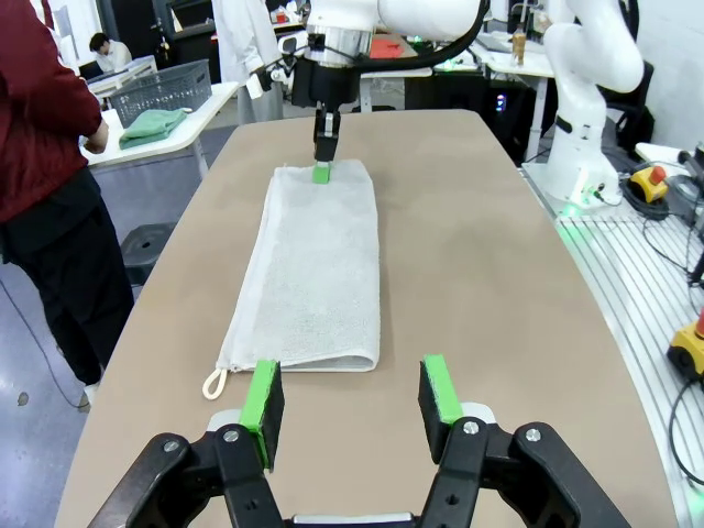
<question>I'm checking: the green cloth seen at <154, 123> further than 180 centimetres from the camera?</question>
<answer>No.</answer>
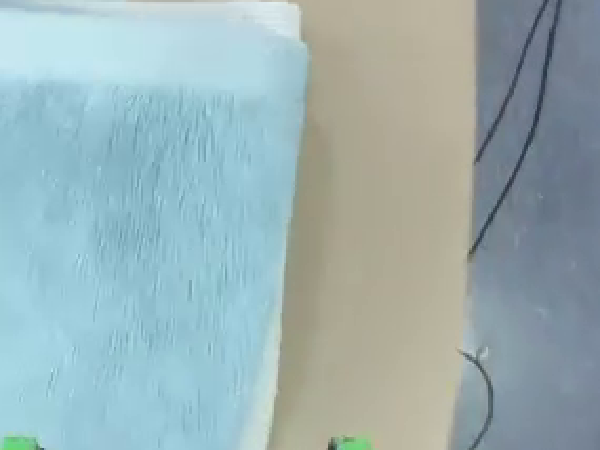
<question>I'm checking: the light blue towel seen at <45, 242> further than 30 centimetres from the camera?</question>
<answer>No.</answer>
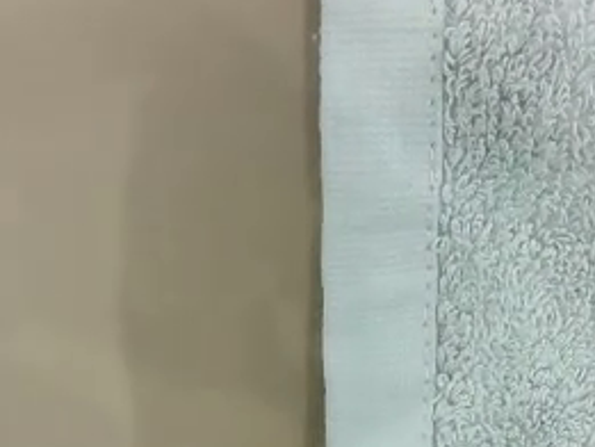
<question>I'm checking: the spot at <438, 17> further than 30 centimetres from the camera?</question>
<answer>No.</answer>
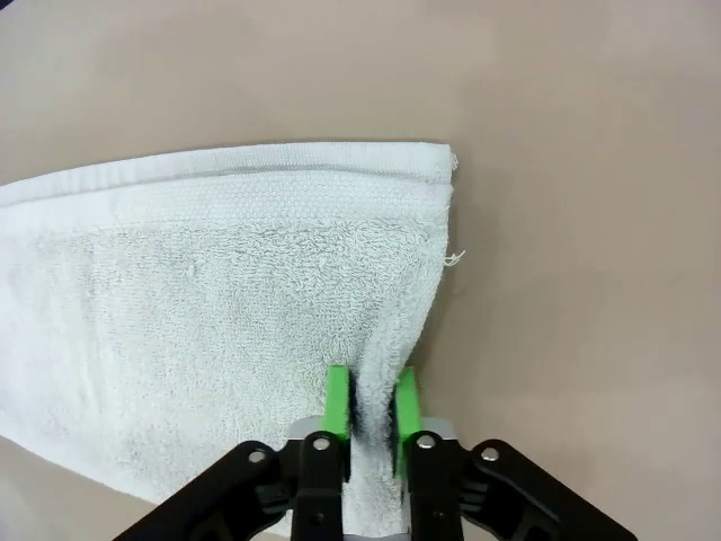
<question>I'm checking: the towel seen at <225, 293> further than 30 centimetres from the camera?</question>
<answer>No.</answer>
